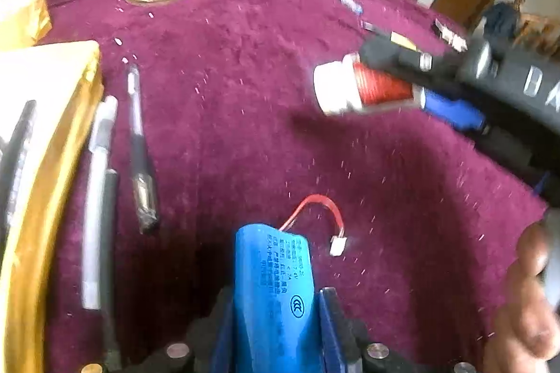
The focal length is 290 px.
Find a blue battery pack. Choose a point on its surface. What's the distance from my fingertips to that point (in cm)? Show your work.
Where the fingertips would meet: at (276, 296), depth ≈ 13.1 cm
Blue battery pack: at (277, 328), depth ≈ 10.2 cm
Ahead = object depth − fingertip depth = 10.2 − 13.1 = -2.9 cm
Right of the fingertips ≈ 0.0 cm
Down from the fingertips ≈ 0.5 cm
Total distance = √(ahead² + right² + down²) = √((-2.9)² + 0.0² + 0.5²) = 2.9 cm
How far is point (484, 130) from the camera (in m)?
0.126
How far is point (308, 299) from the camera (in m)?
0.114
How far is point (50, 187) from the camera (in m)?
0.112
